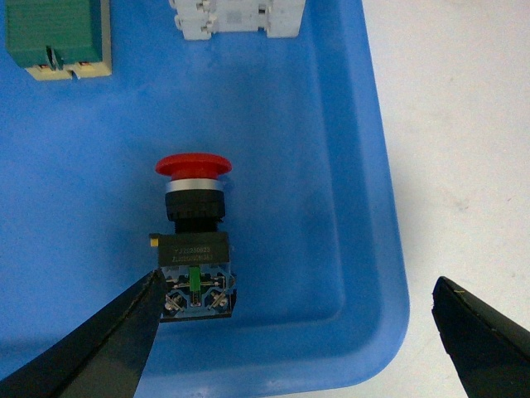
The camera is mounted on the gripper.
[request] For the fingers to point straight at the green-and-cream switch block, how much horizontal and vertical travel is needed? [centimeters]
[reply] Left: 11.6 centimeters, up: 5.9 centimeters.
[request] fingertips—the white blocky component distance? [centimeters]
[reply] 16.6 centimeters.
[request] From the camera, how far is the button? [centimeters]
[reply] 15.2 centimeters.
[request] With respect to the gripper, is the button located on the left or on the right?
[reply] Left.
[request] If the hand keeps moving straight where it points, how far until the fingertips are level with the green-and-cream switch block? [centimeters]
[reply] 11.4 centimeters.
